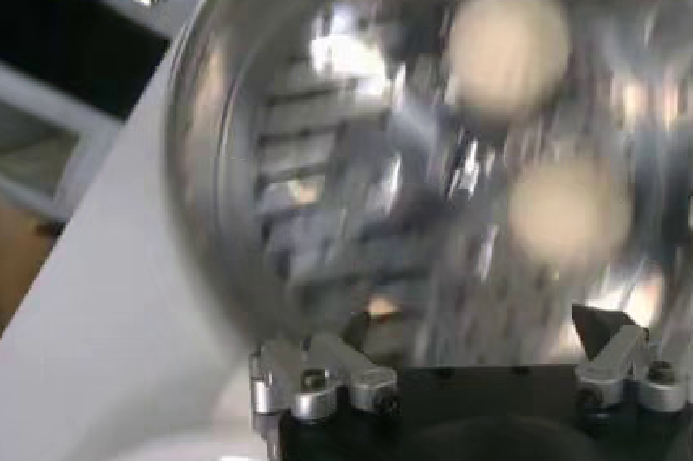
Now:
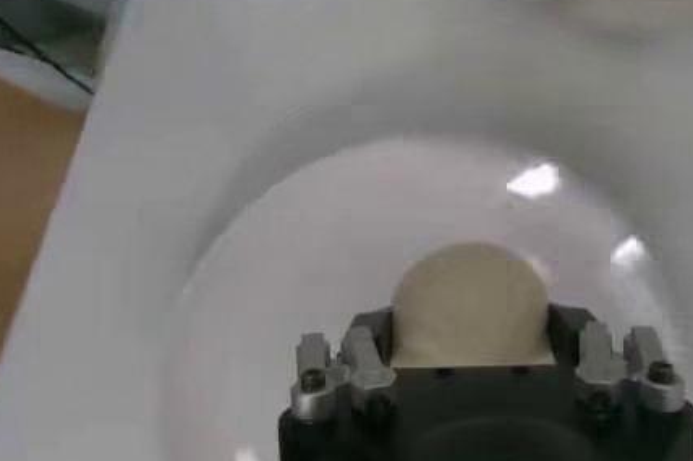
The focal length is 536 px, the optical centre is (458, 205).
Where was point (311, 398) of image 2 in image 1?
on the gripper
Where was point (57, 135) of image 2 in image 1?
[18, 218]
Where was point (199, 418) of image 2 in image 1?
out of view
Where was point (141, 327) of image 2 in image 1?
out of view
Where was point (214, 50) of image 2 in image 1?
[90, 332]
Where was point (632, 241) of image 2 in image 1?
out of view
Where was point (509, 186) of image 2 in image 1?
out of view
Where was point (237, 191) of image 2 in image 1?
[86, 445]
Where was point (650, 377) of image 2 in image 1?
on the gripper
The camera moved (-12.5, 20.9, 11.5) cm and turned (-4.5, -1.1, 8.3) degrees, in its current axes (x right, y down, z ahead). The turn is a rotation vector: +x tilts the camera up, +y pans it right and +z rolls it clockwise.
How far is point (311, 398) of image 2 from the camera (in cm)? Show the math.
Match in image 1: it moves with the camera, so can't triangulate
Estimated depth: about 14.3 cm
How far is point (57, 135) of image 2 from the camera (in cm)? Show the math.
Match in image 1: (18, 218)
Lens distortion: too large to triangulate
Estimated depth: about 102.5 cm
